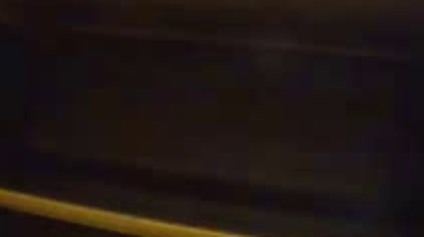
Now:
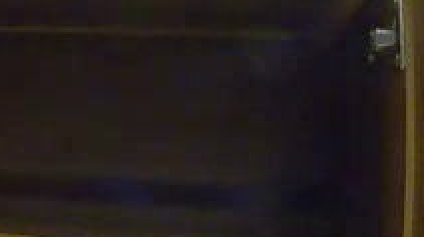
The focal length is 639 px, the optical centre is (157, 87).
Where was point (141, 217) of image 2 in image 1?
[253, 217]
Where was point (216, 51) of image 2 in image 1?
[340, 64]
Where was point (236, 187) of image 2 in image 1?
[346, 196]
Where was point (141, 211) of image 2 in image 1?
[254, 212]
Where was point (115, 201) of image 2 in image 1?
[231, 200]
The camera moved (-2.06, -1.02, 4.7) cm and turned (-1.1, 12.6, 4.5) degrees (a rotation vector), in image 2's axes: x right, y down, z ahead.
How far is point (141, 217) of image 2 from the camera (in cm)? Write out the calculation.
Same point in image 1: (253, 217)
Lens distortion: too large to triangulate
Depth ≈ 76.9 cm
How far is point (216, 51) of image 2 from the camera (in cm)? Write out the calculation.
Same point in image 1: (340, 64)
Lens distortion: too large to triangulate
Depth ≈ 80.6 cm
